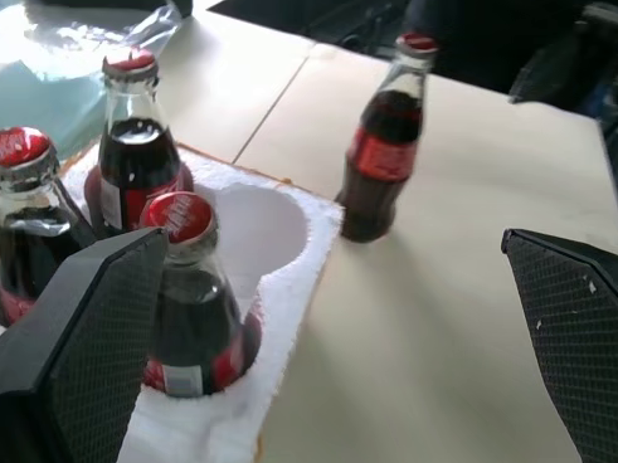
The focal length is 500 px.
Taking depth into account, the point at <207, 350> and the point at <320, 228> are 11 centimeters apart.
The vector from the point at <517, 249> to the point at <413, 131> has a length of 28 centimeters.
Of the point at <413, 131> and the point at <207, 350>, the more remote from the camera is the point at <413, 131>.
